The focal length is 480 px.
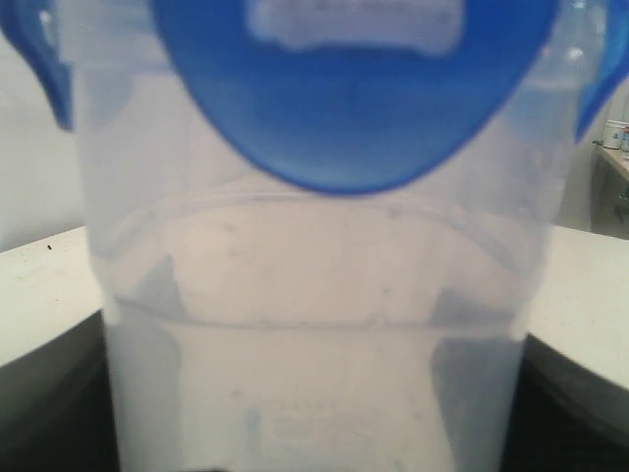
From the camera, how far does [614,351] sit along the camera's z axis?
14.05 inches

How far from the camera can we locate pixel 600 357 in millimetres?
347

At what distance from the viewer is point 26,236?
1.451ft

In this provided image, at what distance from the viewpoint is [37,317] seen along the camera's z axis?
335 mm

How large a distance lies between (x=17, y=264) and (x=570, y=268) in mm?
523

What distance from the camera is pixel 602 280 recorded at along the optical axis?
48.1 centimetres

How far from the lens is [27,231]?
44.2cm

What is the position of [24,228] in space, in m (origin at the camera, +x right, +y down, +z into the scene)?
(-0.259, 0.013, 0.439)

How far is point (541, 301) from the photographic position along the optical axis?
0.426m

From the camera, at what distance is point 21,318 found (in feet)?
1.085

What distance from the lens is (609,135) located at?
1693 mm

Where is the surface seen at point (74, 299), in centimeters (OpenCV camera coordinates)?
(-17.8, 6.4, 36.4)

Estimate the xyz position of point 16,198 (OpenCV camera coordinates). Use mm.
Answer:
(-258, -14, 425)
